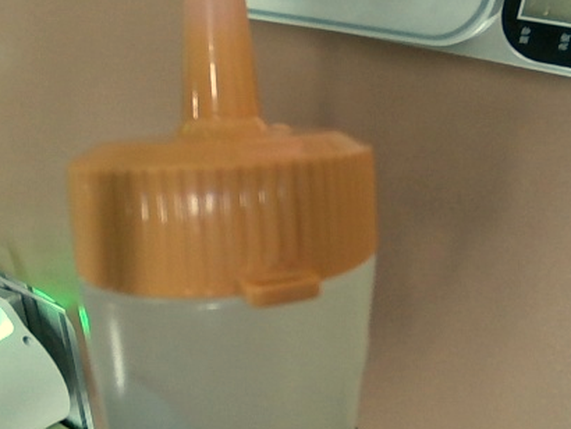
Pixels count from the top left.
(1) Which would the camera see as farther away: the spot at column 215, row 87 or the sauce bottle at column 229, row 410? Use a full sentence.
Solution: Between the spot at column 215, row 87 and the sauce bottle at column 229, row 410, the object deeper in the scene is the spot at column 215, row 87.
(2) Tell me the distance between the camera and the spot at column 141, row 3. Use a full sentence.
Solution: The camera sees the spot at column 141, row 3 at a depth of 317 mm.
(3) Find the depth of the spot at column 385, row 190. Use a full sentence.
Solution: In this image, the depth of the spot at column 385, row 190 is roughly 288 mm.
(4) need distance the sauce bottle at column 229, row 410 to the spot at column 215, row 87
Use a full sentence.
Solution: The segment joining the sauce bottle at column 229, row 410 and the spot at column 215, row 87 has a length of 180 mm.
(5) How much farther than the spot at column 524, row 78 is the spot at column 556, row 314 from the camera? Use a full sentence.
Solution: Compared with the spot at column 524, row 78, the spot at column 556, row 314 is farther from the lens by 38 mm.
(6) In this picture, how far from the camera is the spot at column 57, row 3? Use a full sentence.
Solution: Along the camera's viewing axis, the spot at column 57, row 3 is 351 mm out.
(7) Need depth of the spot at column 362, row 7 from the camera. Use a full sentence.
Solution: The scene depth at the spot at column 362, row 7 is 217 mm.
